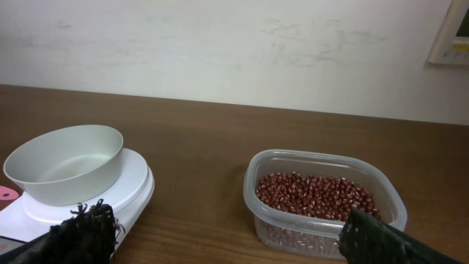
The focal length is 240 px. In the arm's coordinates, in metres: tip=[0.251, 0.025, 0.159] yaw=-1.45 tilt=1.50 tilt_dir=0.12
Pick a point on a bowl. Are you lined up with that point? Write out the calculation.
Bowl: at (64, 166)
Where the gripper would land if lowered straight down: below the image
Gap right in the image ≈ -0.227 m
Gap up in the image ≈ 0.190 m
Image right, in the arm's axes = (cos(yaw), sin(yaw)) = (cos(-1.45), sin(-1.45)) = (0.121, -0.993)
Image up, in the arm's axes = (-sin(yaw), cos(yaw)) = (0.993, 0.121)
Move = gap right · image right + gap up · image up = -0.227 · (0.121, -0.993) + 0.190 · (0.993, 0.121) = (0.161, 0.248) m
New position = tip + move = (0.251, 0.025) + (0.161, 0.248) = (0.412, 0.273) m
Length of the move = √(0.161² + 0.248²) = 0.296 m
Lined up (within 0.02 m)? 0.296 ≥ 0.02, so no
